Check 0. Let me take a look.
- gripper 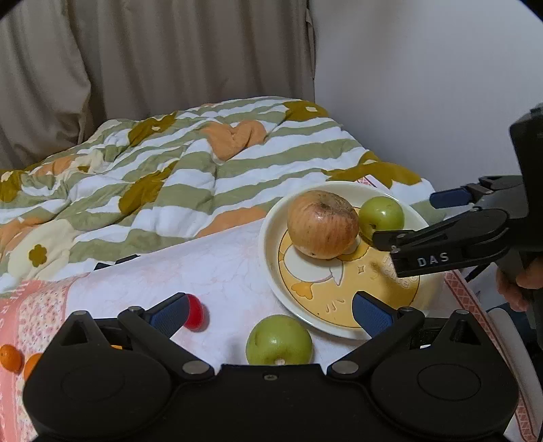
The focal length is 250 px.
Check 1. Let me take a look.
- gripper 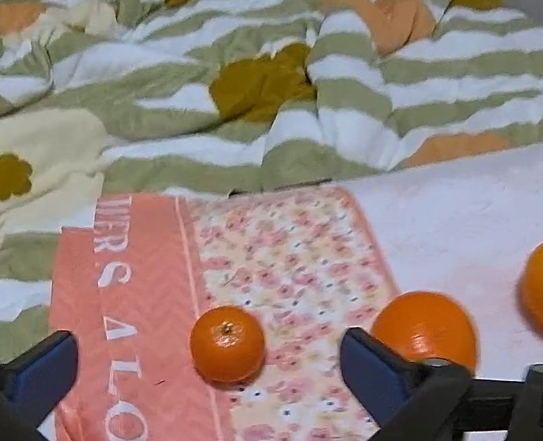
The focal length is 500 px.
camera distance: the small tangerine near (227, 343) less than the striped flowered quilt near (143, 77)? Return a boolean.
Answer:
True
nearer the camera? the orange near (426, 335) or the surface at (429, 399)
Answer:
The surface at (429, 399), it seems.
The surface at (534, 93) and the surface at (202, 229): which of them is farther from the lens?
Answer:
The surface at (534, 93) is the farther one.
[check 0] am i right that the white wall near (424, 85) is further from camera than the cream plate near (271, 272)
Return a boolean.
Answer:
True
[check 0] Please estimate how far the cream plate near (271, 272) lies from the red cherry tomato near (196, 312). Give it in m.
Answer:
They're about 0.080 m apart.
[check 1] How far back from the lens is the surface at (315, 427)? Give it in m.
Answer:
Approximately 0.231 m.
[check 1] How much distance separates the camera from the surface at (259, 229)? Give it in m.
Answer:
0.315 m, roughly.
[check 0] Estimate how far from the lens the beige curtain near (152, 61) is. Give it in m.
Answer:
About 0.913 m from the camera.
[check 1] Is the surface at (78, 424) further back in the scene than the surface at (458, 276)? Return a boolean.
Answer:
False
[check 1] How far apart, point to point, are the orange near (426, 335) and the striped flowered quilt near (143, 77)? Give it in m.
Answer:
That's roughly 0.643 m.
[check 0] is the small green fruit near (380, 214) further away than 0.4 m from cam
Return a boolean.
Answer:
False
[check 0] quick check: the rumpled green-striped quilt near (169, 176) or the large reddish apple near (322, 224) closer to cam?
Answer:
The large reddish apple is closer to the camera.
